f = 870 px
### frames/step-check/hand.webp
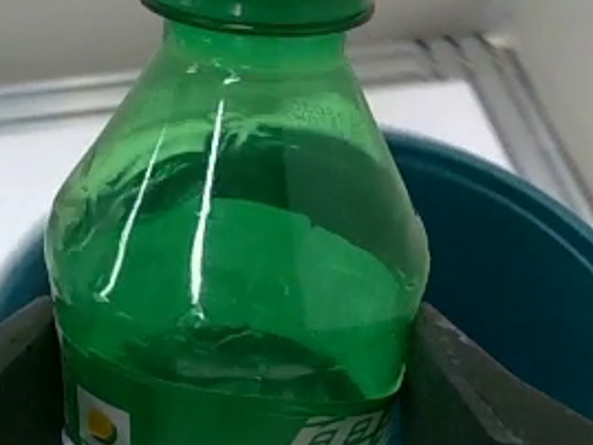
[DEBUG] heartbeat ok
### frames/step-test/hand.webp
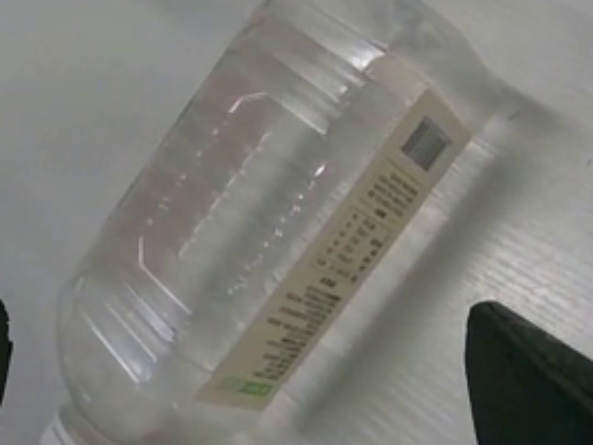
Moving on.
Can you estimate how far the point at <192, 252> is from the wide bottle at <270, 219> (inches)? 1.2 inches
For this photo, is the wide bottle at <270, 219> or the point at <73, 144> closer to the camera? The wide bottle at <270, 219>
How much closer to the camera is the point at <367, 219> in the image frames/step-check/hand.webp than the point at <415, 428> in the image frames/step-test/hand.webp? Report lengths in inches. 8.3 inches
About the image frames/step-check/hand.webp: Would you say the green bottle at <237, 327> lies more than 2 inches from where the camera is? Yes
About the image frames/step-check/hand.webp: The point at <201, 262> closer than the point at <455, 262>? Yes
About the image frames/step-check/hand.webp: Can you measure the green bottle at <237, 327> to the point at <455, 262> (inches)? 10.4 inches
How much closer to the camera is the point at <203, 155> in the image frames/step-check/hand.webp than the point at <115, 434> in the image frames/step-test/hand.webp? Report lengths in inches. 8.3 inches
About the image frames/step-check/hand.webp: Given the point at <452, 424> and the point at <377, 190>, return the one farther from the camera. The point at <377, 190>
